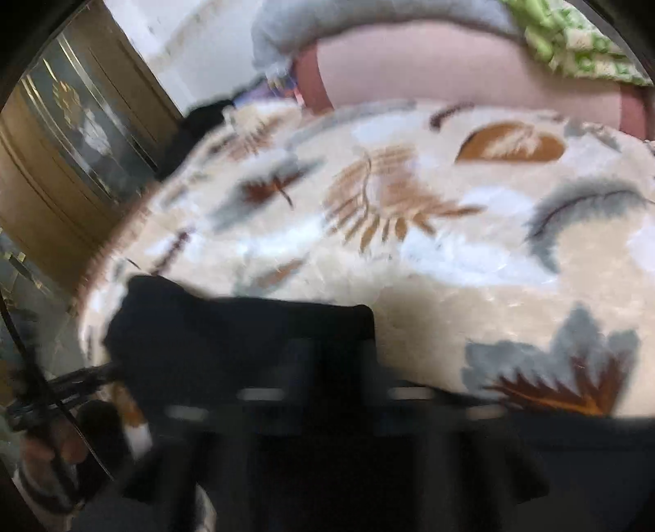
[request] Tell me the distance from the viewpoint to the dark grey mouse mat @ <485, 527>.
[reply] I can't answer that: there isn't a dark grey mouse mat in the photo.
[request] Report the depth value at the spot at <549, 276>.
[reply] 12.8 centimetres
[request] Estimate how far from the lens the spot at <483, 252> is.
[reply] 15.8 centimetres
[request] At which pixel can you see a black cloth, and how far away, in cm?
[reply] <229, 339>, 16.2 centimetres
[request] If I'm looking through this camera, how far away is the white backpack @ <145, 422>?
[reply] The camera can't see the white backpack from here.
